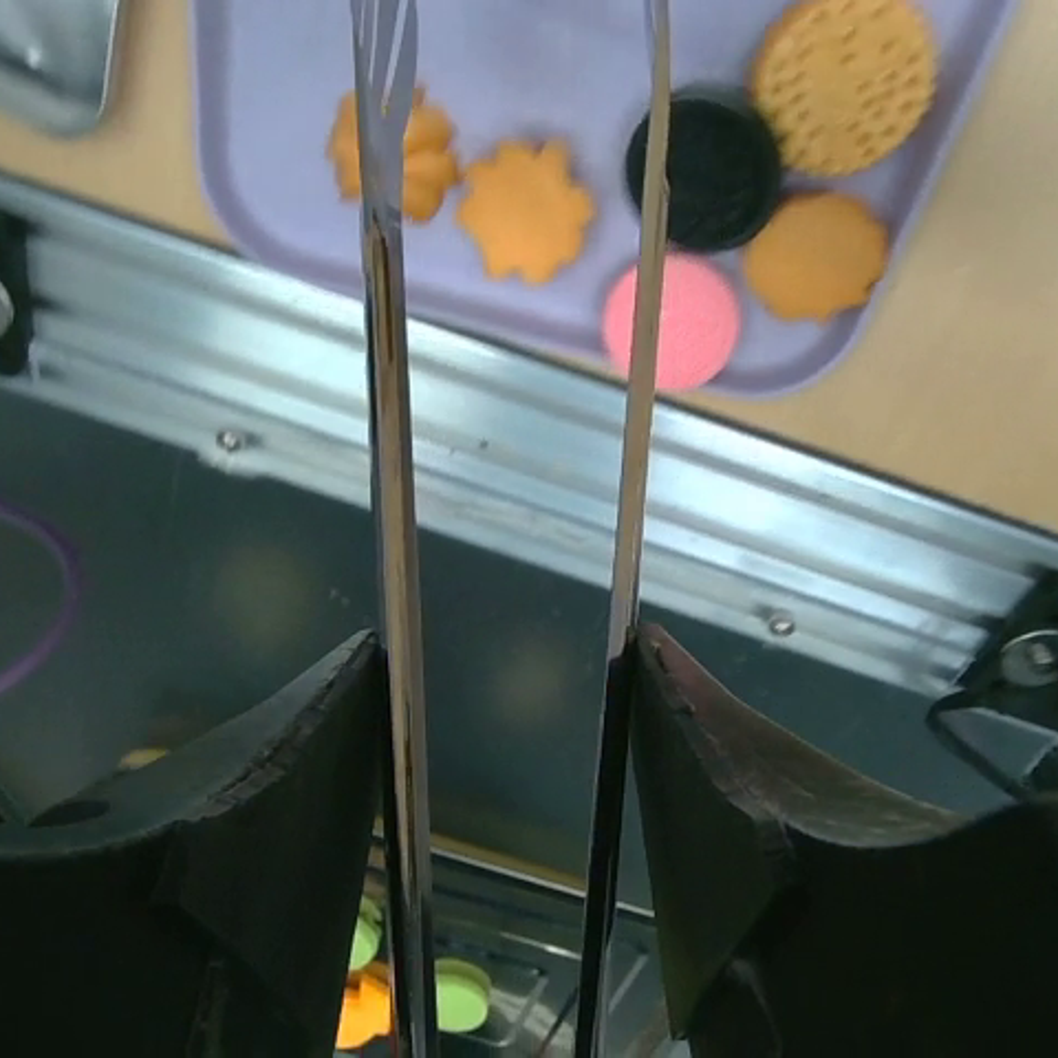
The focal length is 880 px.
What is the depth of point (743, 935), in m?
0.066
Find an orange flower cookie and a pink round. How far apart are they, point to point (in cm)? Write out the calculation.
Orange flower cookie: pixel (523, 210), depth ≈ 26.7 cm
Pink round: pixel (699, 320), depth ≈ 28.0 cm
Gap across the image ≈ 6.4 cm
Depth gap = 28.0 - 26.7 = 1.3 cm
Straight-line distance = √(gap across the image² + depth gap²) = √(6.4² + 1.3²) = 6.5 cm
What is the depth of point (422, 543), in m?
0.374
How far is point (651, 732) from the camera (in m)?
0.119
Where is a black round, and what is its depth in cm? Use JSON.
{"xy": [724, 159], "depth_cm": 24.4}
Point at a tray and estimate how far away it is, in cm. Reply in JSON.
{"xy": [519, 67], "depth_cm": 25.6}
